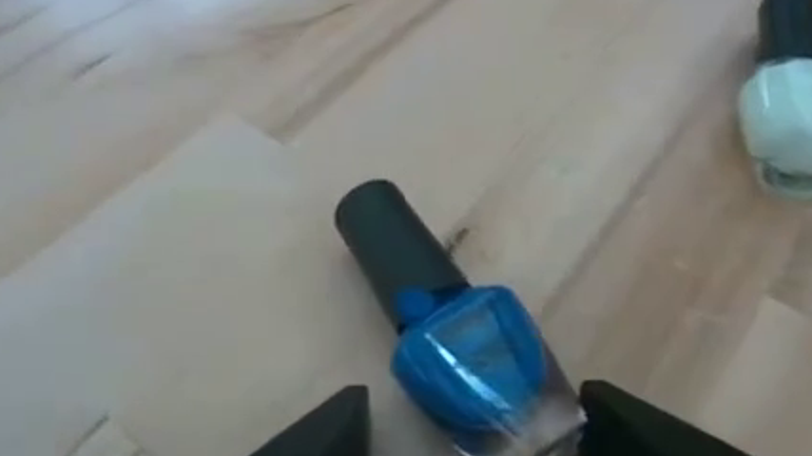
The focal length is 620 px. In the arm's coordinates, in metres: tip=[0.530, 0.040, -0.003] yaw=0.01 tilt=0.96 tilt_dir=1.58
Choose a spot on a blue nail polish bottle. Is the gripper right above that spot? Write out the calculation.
Blue nail polish bottle: pixel (459, 354)
Where the gripper would land: (481, 398)
Offset right in the picture ≈ -0.004 m
Offset up in the picture ≈ 0.000 m
Picture right, in the arm's axes = (cos(yaw), sin(yaw)) = (cos(0.01), sin(0.01)) = (1.000, 0.010)
Picture up, in the arm's axes = (-sin(yaw), cos(yaw)) = (-0.010, 1.000)
Move = offset right × picture right + offset up × picture up = -0.004 × (1.000, 0.010) + 0.000 × (-0.010, 1.000) = (-0.004, 0.000) m
Goal = tip + move = (0.530, 0.040) + (-0.004, 0.000) = (0.526, 0.040) m
Distance to move = √((-0.004)² + 0.000²) = 0.004 m
Lined up (within 0.02 m)? 0.004 < 0.02, so yes
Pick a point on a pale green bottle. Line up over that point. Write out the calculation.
Pale green bottle: pixel (801, 105)
Where the gripper would land: (481, 398)
Offset right in the picture ≈ 0.076 m
Offset up in the picture ≈ 0.065 m
Picture right, in the arm's axes = (cos(yaw), sin(yaw)) = (cos(0.01), sin(0.01)) = (1.000, 0.010)
Picture up, in the arm's axes = (-sin(yaw), cos(yaw)) = (-0.010, 1.000)
Move = offset right × picture right + offset up × picture up = 0.076 × (1.000, 0.010) + 0.065 × (-0.010, 1.000) = (0.075, 0.066) m
Goal = tip + move = (0.530, 0.040) + (0.075, 0.066) = (0.605, 0.106) m
Distance to move = √(0.075² + 0.066²) = 0.100 m
Lined up before the move (within 0.02 m)? 0.100 ≥ 0.02, so no
